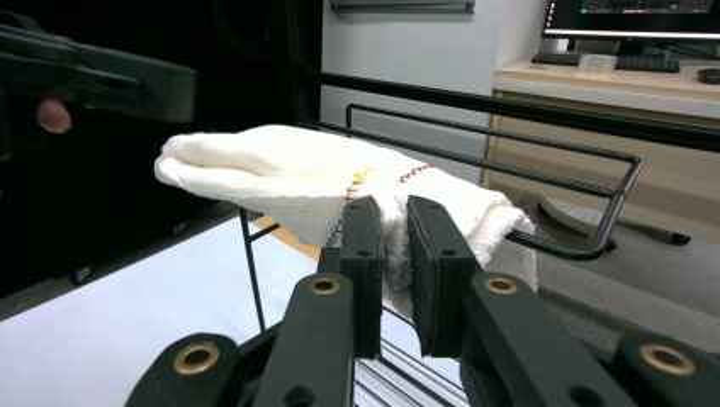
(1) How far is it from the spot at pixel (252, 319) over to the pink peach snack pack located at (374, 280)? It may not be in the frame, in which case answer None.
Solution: None
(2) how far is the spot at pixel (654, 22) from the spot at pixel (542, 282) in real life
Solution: Roughly 96.2 centimeters.
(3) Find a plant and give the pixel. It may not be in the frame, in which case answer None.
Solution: None
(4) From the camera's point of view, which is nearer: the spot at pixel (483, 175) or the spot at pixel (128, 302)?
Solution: The spot at pixel (128, 302).
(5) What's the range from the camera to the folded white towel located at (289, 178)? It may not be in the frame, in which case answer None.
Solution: Roughly 12.9 centimeters.
